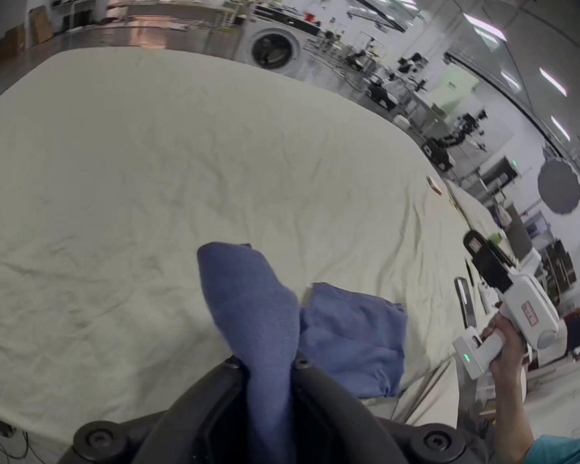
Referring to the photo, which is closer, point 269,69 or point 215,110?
point 215,110

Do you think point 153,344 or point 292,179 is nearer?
point 153,344

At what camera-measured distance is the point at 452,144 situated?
341.4 cm

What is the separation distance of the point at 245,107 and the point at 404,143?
0.89 metres

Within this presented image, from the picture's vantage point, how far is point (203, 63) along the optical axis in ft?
2.11

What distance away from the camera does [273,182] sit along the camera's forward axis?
0.42 meters

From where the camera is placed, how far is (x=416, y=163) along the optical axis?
37.62 inches

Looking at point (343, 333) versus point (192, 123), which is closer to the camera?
point (343, 333)

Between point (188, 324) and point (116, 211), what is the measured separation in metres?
0.18

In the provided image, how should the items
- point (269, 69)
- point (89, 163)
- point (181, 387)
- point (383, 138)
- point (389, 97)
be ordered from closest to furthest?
point (181, 387)
point (89, 163)
point (383, 138)
point (269, 69)
point (389, 97)

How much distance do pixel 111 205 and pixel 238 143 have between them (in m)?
0.28

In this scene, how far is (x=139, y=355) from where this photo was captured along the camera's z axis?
0.18m

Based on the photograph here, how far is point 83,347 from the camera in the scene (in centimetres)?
15.0

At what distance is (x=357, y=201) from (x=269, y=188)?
0.726ft

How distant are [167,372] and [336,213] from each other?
39.5 cm

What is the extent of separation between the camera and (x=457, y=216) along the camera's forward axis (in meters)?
0.90

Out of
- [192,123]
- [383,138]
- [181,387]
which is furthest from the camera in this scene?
[383,138]

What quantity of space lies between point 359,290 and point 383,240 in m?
0.16

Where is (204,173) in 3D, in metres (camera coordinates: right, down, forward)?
(-0.143, -0.102, 0.358)

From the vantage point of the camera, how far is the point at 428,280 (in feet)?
1.62

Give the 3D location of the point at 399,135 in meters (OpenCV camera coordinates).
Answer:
(0.618, -0.545, 1.115)

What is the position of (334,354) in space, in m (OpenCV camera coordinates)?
(0.061, 0.159, 0.266)

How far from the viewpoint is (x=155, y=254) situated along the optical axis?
0.822 feet
